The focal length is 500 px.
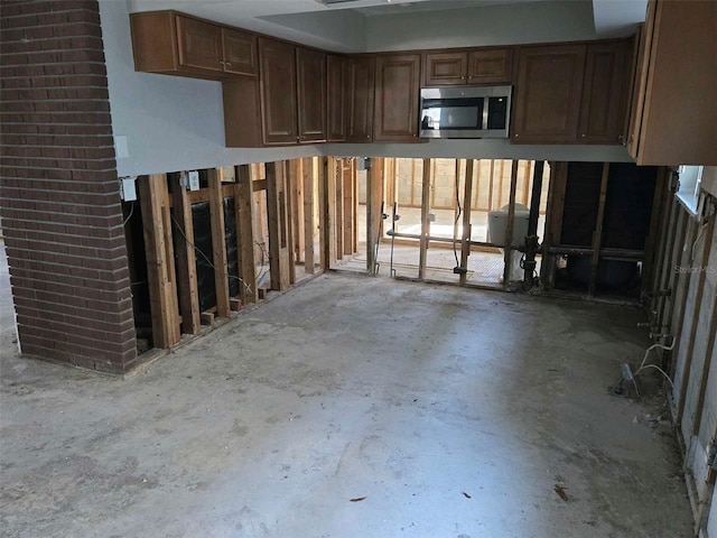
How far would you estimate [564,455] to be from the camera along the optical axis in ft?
8.77

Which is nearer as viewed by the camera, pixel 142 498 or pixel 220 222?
pixel 142 498

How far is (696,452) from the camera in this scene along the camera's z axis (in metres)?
2.43

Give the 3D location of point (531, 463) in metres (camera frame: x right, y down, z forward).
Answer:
(0.90, 1.01, 2.61)

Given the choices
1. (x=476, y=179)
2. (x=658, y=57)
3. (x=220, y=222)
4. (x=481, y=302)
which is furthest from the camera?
(x=476, y=179)

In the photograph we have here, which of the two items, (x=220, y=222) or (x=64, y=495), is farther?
(x=220, y=222)

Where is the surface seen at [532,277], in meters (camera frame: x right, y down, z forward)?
(1.89, 0.09, 5.44)

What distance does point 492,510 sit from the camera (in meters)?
2.29

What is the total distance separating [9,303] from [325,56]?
3.96m

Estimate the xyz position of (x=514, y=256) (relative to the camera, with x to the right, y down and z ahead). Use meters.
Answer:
(1.76, -0.15, 5.67)

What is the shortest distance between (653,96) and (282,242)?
3.98 m

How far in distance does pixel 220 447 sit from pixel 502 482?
4.87ft

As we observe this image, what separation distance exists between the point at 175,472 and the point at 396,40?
434cm

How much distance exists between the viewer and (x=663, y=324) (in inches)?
153

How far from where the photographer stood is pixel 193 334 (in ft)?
13.7

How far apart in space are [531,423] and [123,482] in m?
2.24

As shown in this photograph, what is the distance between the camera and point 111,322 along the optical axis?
3.44 meters

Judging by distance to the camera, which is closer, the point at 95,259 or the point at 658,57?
the point at 658,57

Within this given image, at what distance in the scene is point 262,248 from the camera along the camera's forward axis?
18.9 feet

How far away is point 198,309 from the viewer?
4250 millimetres

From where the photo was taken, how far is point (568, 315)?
4.75 metres

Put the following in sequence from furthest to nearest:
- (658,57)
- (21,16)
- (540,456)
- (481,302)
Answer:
(481,302)
(21,16)
(540,456)
(658,57)

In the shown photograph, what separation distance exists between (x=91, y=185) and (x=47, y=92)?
65 cm
